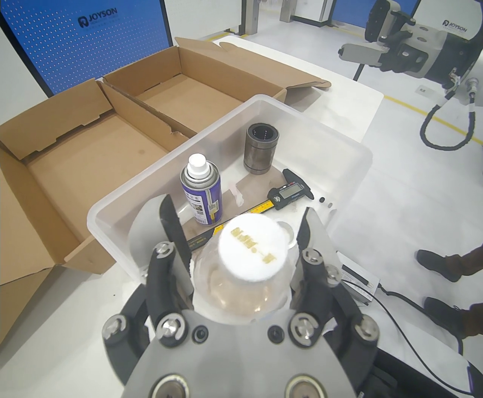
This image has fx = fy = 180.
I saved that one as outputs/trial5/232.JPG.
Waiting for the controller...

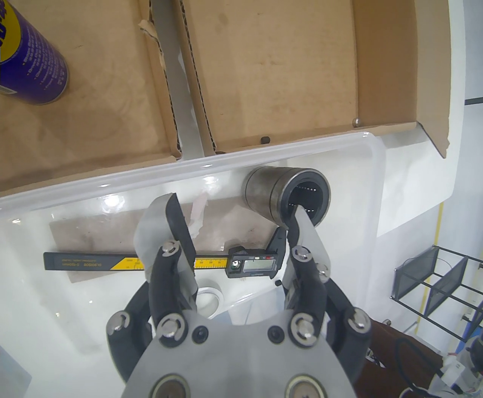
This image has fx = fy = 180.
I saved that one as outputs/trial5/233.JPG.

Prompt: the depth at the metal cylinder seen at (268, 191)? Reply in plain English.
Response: The metal cylinder seen at (268, 191) has a depth from the camera of 14 centimetres.

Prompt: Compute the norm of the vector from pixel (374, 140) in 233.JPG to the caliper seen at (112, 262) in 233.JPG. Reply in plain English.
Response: The real-world distance between pixel (374, 140) in 233.JPG and the caliper seen at (112, 262) in 233.JPG is approximately 23 centimetres.

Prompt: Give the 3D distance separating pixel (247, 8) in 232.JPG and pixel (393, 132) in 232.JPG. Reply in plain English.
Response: As the crow flies, pixel (247, 8) in 232.JPG to pixel (393, 132) in 232.JPG is 276 centimetres.

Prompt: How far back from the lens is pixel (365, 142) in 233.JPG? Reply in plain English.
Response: The camera sees pixel (365, 142) in 233.JPG at a depth of 11 centimetres.

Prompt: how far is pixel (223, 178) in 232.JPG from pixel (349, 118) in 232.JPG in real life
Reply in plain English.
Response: Pixel (349, 118) in 232.JPG and pixel (223, 178) in 232.JPG sit about 36 centimetres from each other.

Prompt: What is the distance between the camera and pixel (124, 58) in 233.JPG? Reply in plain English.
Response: The depth of pixel (124, 58) in 233.JPG is 13 centimetres.

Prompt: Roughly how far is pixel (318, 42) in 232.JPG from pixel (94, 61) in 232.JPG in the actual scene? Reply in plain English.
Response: The distance from pixel (318, 42) in 232.JPG to pixel (94, 61) in 232.JPG is 312 centimetres.

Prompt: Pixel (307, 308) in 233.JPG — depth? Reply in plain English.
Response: Pixel (307, 308) in 233.JPG has a depth from the camera of 7 centimetres.

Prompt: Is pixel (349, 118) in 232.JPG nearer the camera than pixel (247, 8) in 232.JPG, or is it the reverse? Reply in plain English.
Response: Between pixel (349, 118) in 232.JPG and pixel (247, 8) in 232.JPG, the one closer to the camera is pixel (349, 118) in 232.JPG.

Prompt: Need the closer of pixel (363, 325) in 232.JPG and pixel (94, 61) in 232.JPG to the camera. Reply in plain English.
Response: Of pixel (363, 325) in 232.JPG and pixel (94, 61) in 232.JPG, the one in front from the camera's view is pixel (363, 325) in 232.JPG.

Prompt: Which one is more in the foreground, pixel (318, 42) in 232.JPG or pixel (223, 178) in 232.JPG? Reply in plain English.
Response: For pixel (318, 42) in 232.JPG versus pixel (223, 178) in 232.JPG, closer to the camera is pixel (223, 178) in 232.JPG.

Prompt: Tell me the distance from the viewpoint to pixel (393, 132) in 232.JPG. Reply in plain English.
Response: The depth of pixel (393, 132) in 232.JPG is 159 centimetres.

